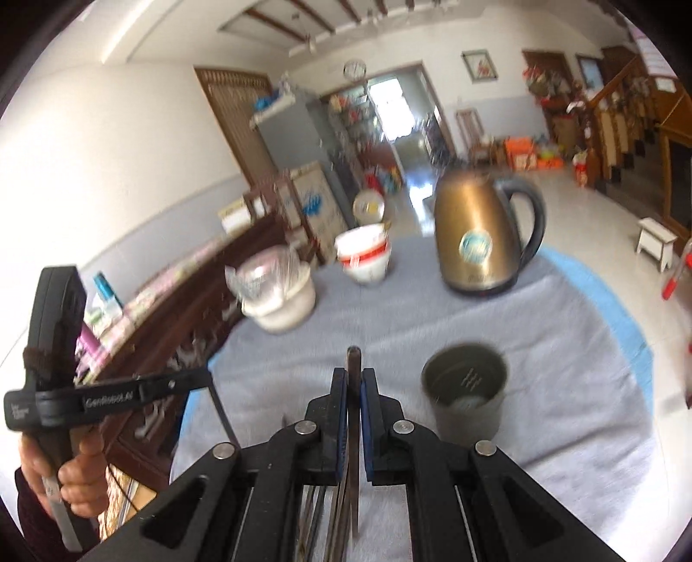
How much farther off is the surface at (301,181) than the surface at (184,181)?
[A] 0.40 m
[B] 0.26 m
Answer: [A] 0.40 m
Is the surface at (408,154) further away from the camera than the surface at (314,132)?
[A] Yes
[B] No
Answer: [A] Yes
Could you estimate how far the surface at (551,163) is from the camera?
[A] 2.62 m
[B] 1.34 m
Answer: [A] 2.62 m
Calculate the distance from the surface at (551,163) to the surface at (292,169).
[A] 1.67 m
[B] 3.63 m
Answer: [B] 3.63 m
